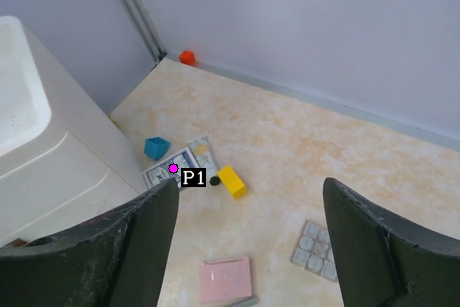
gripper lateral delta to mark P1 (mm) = 142 left
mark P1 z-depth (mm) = 513
